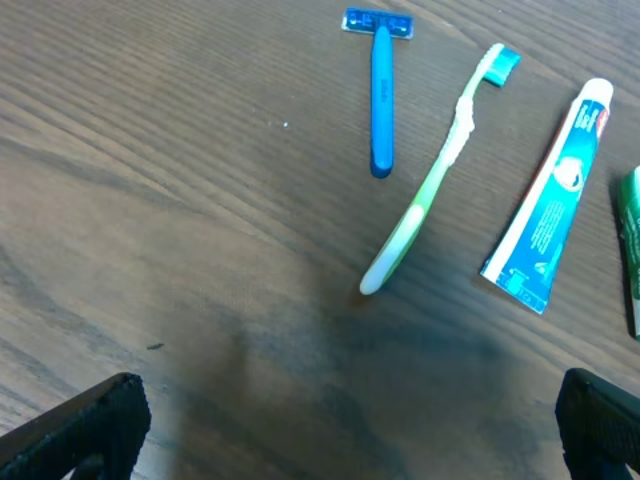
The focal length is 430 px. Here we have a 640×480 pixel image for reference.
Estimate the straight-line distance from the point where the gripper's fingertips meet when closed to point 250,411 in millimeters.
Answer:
82

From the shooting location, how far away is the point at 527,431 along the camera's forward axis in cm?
17.0

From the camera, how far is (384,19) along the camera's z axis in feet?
0.838

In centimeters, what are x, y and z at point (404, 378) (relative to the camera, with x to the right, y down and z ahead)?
(3.5, 5.6, 17.5)

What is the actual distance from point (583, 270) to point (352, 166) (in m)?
0.125

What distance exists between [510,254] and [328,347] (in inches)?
3.65

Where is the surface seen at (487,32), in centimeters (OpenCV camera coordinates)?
(10.8, -13.4, 27.4)

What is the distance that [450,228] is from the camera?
0.208 m

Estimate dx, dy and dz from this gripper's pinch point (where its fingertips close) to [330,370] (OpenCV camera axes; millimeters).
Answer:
(0, 18, 79)

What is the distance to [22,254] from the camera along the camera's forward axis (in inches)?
7.19

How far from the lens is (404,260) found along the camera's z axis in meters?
0.198

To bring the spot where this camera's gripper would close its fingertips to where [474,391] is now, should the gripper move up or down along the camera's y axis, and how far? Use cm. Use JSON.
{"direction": "down", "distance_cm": 2.9}

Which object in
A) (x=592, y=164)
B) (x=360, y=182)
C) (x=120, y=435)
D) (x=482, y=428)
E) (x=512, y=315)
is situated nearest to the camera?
(x=120, y=435)

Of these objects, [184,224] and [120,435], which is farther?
[184,224]

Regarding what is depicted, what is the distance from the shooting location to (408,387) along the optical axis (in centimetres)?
17.4

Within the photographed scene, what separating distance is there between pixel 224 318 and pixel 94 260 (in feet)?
0.197

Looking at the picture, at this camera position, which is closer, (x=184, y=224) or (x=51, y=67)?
(x=184, y=224)

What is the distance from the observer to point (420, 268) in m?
0.197

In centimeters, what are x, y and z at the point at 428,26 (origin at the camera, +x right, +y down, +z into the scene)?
(6.9, -13.6, 27.1)

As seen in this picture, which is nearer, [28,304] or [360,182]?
[28,304]

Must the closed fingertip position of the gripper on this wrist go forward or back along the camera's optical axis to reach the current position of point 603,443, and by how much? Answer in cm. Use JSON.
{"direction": "back", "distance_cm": 1.8}

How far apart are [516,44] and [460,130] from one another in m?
0.093

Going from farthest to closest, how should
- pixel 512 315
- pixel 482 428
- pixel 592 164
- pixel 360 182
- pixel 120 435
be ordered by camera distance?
pixel 592 164 → pixel 360 182 → pixel 512 315 → pixel 482 428 → pixel 120 435

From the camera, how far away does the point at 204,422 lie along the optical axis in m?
0.162

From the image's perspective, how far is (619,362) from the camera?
0.611 ft

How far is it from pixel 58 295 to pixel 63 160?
0.065m

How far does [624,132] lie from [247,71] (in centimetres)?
22.4
